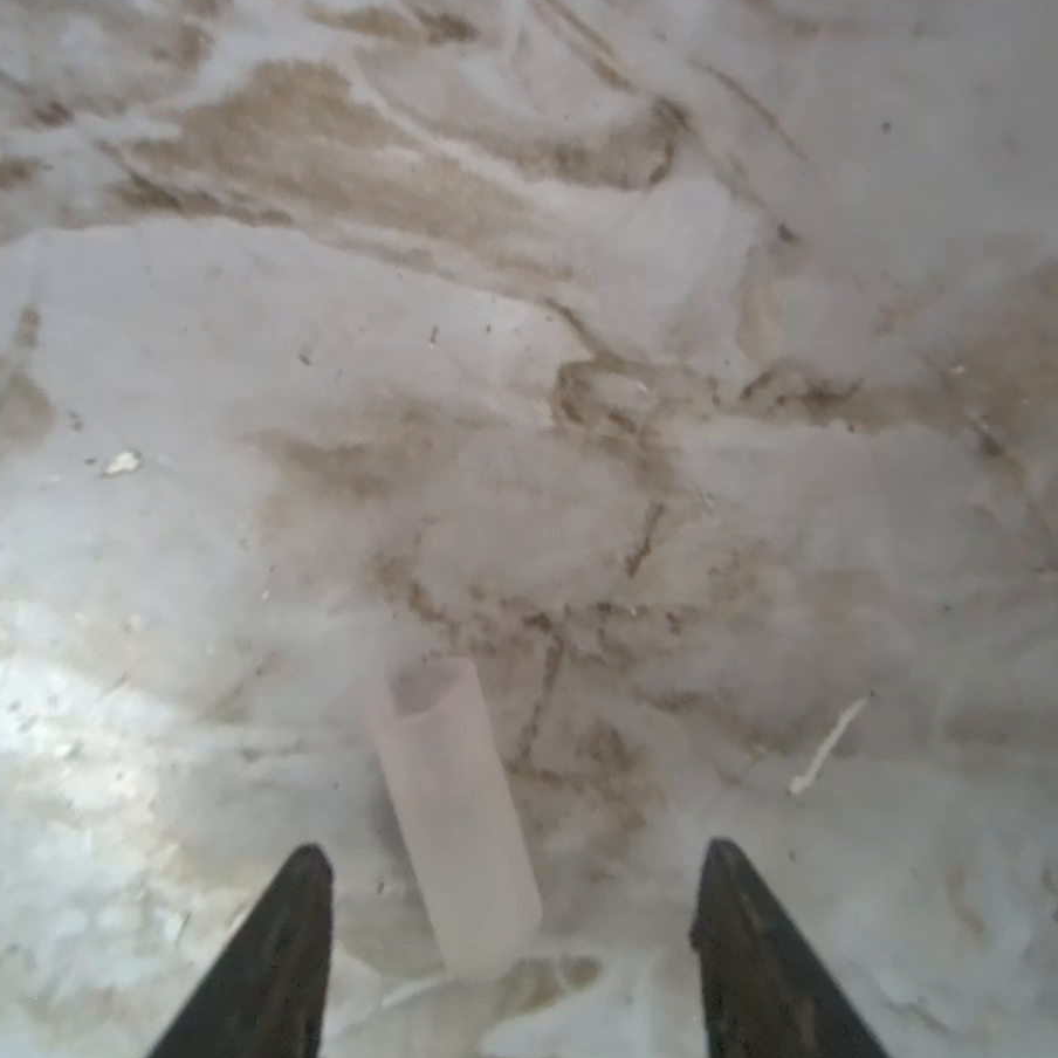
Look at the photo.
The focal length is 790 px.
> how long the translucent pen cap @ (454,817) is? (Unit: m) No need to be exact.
Around 0.05 m
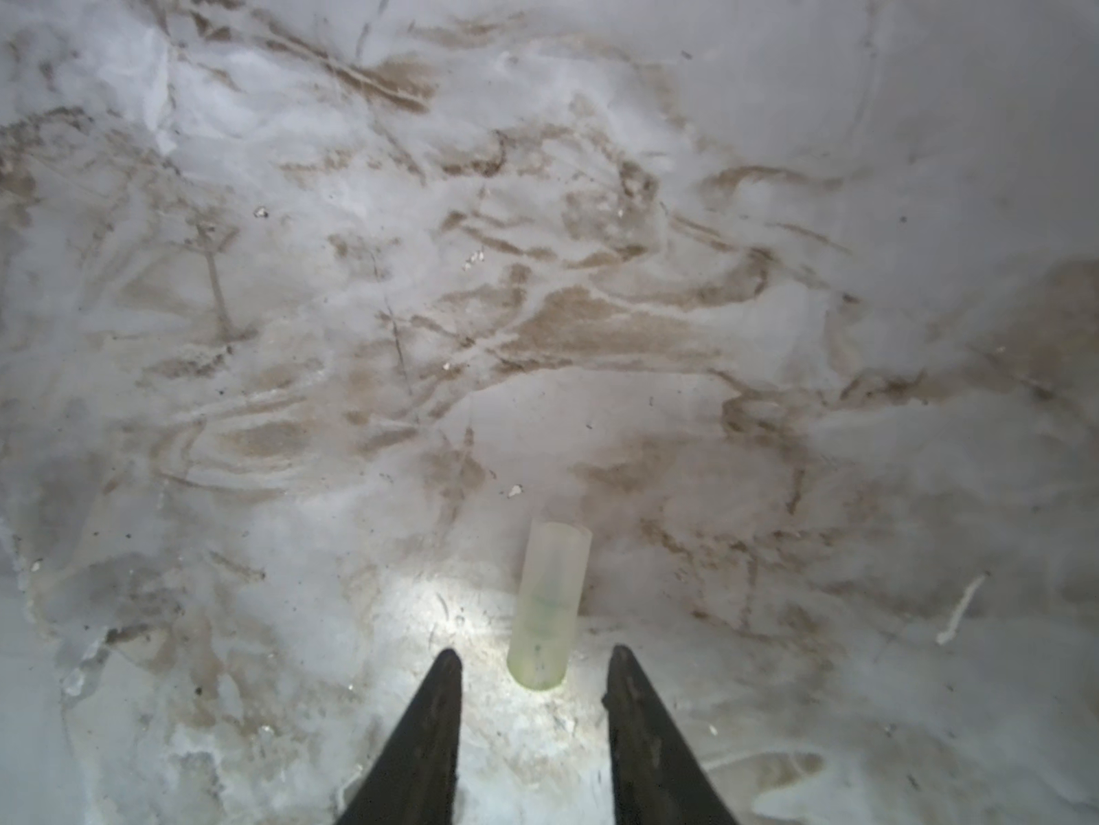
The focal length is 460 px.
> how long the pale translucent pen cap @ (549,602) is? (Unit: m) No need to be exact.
Around 0.04 m
